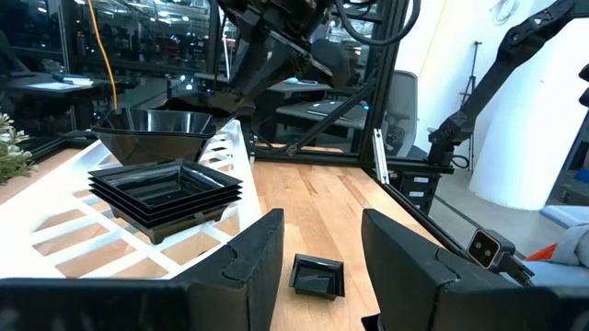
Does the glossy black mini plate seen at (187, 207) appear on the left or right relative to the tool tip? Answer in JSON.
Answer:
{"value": "left"}
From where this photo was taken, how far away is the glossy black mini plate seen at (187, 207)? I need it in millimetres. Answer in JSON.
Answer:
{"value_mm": 158}
